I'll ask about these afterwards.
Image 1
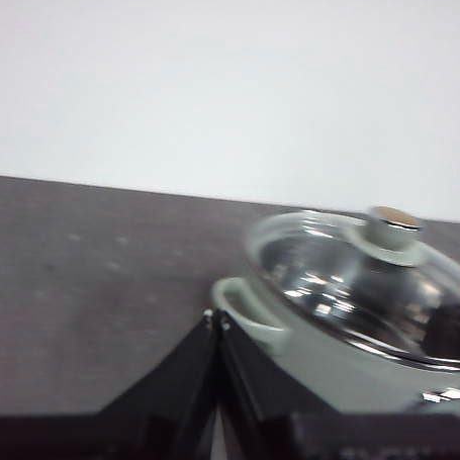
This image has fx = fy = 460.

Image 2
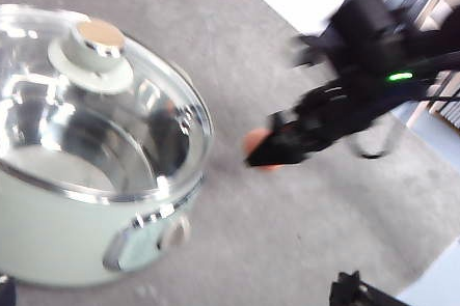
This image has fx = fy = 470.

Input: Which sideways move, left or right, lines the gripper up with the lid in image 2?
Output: left
